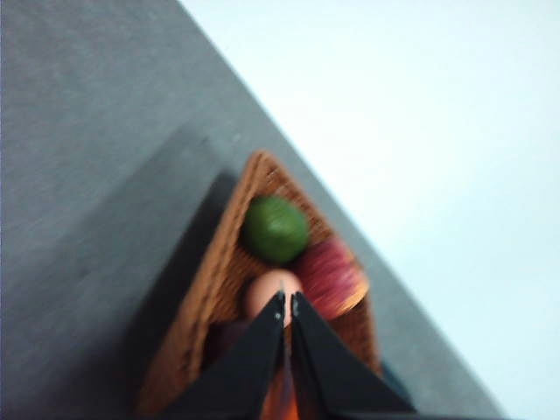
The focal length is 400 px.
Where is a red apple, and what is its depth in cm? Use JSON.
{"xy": [331, 276], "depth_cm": 36.3}
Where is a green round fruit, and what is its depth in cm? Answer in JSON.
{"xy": [276, 227], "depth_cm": 34.8}
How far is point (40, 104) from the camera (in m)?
0.271
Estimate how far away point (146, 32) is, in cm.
47.5
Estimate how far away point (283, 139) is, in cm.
71.0
